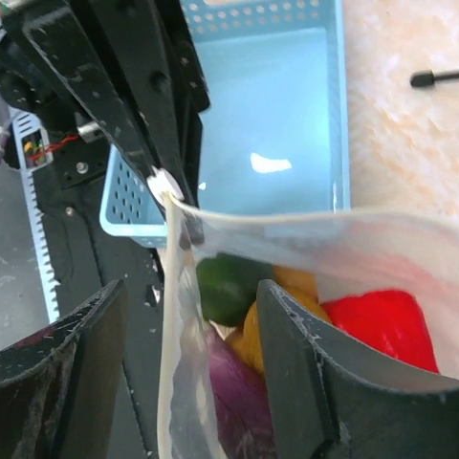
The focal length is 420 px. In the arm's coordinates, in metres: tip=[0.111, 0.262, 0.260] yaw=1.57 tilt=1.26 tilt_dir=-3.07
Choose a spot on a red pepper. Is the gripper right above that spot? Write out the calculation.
Red pepper: pixel (382, 325)
Going straight down, the gripper lands at: (257, 356)
Offset right in the picture ≈ 0.088 m
Offset up in the picture ≈ 0.004 m
Picture right, in the arm's axes = (cos(yaw), sin(yaw)) = (cos(1.57), sin(1.57)) = (0.001, 1.000)
Picture up, in the arm's axes = (-sin(yaw), cos(yaw)) = (-1.000, 0.001)
Move = offset right * picture right + offset up * picture up = 0.088 * (0.001, 1.000) + 0.004 * (-1.000, 0.001) = (-0.004, 0.088) m
New position = tip + move = (0.111, 0.262) + (-0.004, 0.088) = (0.107, 0.350) m
Length of the move = sqrt((-0.004)^2 + 0.088^2) = 0.088 m
Lined up (within 0.02 m)? 0.088 >= 0.02, so no
